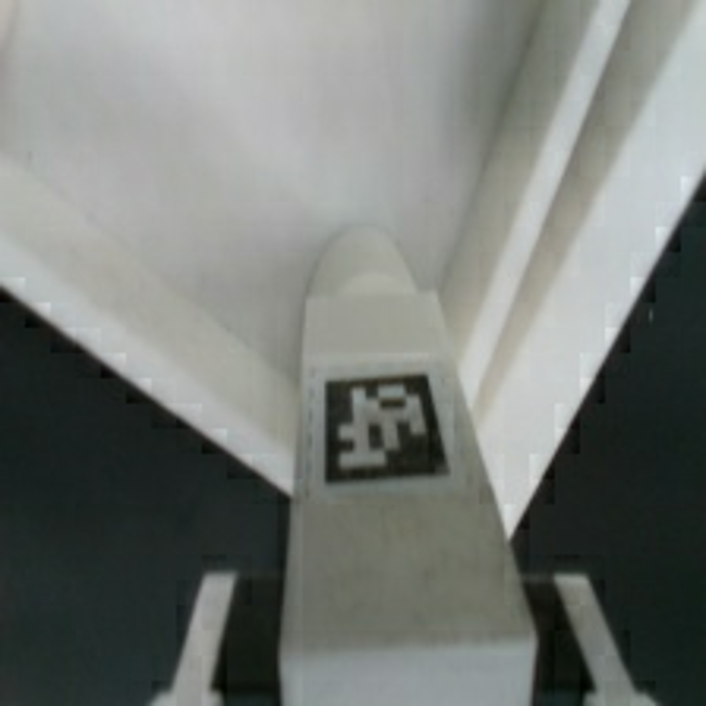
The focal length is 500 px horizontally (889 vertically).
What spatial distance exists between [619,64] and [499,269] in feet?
0.13

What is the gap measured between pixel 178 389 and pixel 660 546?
16.8 centimetres

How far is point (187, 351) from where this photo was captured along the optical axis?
12.9 cm

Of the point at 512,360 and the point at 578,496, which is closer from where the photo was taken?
the point at 512,360

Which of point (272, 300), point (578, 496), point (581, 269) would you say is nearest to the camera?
point (581, 269)

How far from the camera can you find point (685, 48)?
0.11 m

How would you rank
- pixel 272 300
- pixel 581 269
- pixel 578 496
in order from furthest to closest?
1. pixel 578 496
2. pixel 272 300
3. pixel 581 269

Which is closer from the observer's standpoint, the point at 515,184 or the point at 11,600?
the point at 515,184

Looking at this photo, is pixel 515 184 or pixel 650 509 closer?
pixel 515 184

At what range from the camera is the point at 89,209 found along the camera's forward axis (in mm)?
135

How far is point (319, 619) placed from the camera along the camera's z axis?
6.1 centimetres

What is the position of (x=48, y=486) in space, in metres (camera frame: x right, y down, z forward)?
(-0.093, 0.024, 0.151)

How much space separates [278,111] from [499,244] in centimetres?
6.2

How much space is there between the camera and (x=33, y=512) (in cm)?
15.2

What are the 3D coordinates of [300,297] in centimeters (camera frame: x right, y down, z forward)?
(-1.7, -0.8, 14.6)

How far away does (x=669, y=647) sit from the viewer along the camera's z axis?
192 millimetres

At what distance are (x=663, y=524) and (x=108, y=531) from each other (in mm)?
189

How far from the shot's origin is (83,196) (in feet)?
0.44

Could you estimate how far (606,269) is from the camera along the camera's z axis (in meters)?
0.12

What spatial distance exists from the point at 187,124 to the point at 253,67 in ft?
0.06

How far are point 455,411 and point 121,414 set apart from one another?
108mm

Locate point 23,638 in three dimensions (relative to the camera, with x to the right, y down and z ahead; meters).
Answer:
(-0.108, 0.053, 0.161)

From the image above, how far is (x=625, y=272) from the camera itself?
0.408 feet
